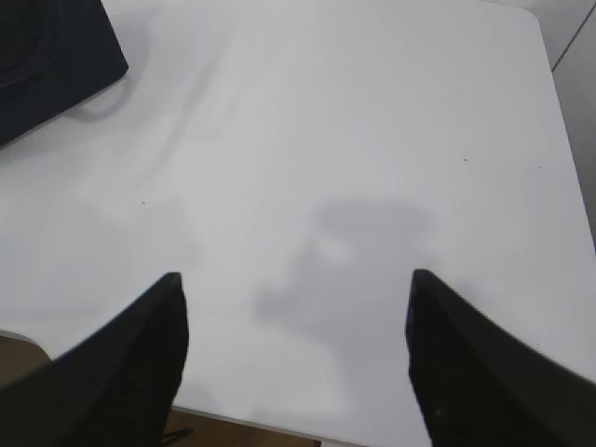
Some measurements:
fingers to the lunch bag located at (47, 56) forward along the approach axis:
300 millimeters
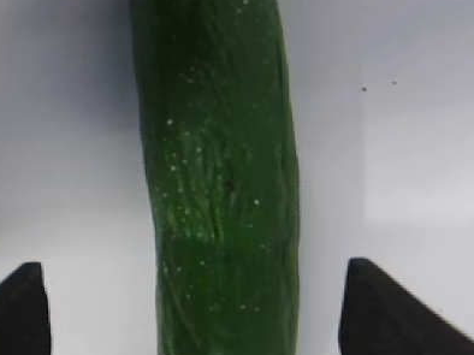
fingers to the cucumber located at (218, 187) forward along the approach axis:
39 millimeters
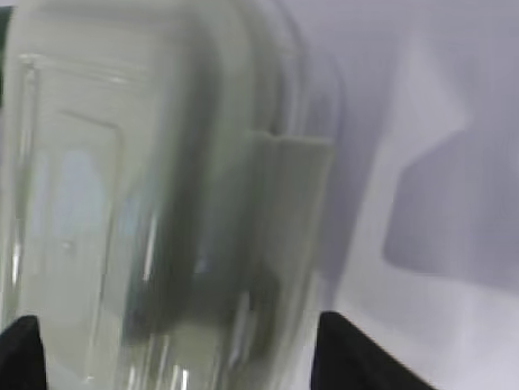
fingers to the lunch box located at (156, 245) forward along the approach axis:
10 millimeters
